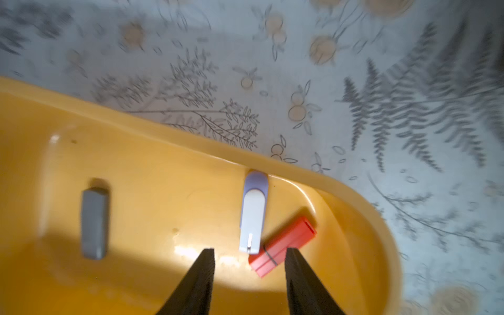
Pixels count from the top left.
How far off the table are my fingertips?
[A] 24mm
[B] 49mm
[B]
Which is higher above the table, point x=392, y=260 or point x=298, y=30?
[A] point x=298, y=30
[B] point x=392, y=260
[B]
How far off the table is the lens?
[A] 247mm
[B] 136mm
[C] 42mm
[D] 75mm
[B]
